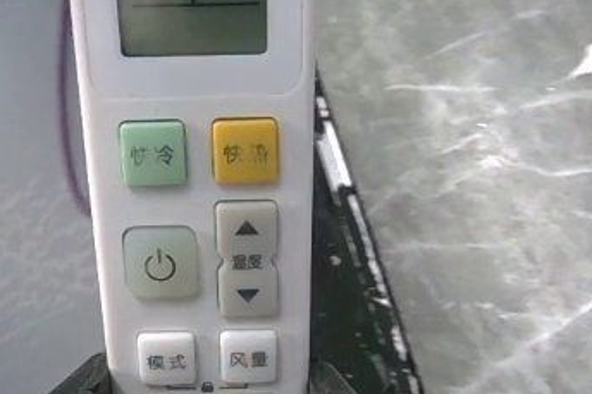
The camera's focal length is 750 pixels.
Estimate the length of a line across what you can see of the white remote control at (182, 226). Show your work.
Physical size ≈ 3.5 cm
Opposite edges: (93, 226), (310, 226)
Size in pixels = 310 - 93 = 217 px
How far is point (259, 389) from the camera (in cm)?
13.2
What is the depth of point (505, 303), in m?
0.294
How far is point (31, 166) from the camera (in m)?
0.528
